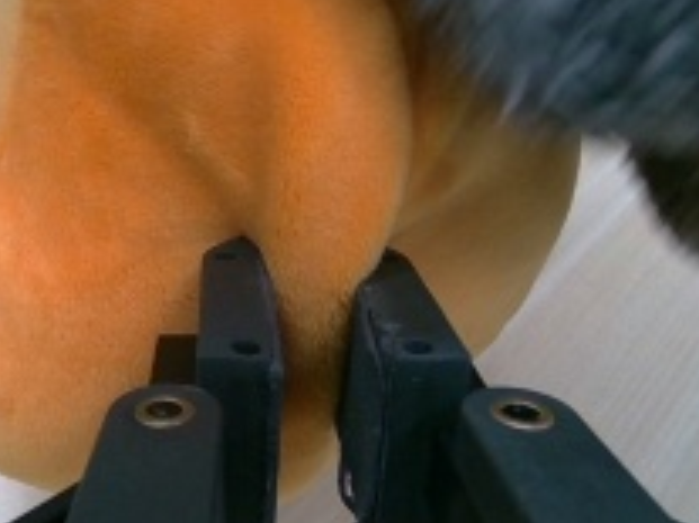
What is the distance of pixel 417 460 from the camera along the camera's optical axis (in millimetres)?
79

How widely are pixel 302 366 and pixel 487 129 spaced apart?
0.039m

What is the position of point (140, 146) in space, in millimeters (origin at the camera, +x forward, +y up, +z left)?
(90, 15, 27)

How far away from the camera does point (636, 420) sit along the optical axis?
211 millimetres

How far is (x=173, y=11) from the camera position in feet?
0.283

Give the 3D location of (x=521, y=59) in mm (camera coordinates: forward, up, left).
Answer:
(82, 22, -18)

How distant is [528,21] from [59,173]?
0.060 metres

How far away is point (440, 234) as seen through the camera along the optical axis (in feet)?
0.358

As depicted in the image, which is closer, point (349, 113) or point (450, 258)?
point (349, 113)

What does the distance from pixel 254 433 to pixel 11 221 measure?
0.162 feet

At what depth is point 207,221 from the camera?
9.4cm

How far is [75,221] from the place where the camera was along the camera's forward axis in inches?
3.72

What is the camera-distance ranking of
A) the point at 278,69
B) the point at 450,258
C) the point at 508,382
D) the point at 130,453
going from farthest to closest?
1. the point at 508,382
2. the point at 450,258
3. the point at 278,69
4. the point at 130,453

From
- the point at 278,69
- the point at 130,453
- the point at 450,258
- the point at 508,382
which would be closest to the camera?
the point at 130,453

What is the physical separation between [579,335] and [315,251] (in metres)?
0.154

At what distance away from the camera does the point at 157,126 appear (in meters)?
0.089

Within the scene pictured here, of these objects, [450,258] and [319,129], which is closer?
[319,129]

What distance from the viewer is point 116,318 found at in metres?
0.097

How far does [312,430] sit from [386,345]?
0.025m

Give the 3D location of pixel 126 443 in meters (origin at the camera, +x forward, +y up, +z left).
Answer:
(0.064, -0.016, 0.020)

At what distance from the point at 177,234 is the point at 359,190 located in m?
0.025

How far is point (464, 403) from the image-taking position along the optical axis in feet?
0.244
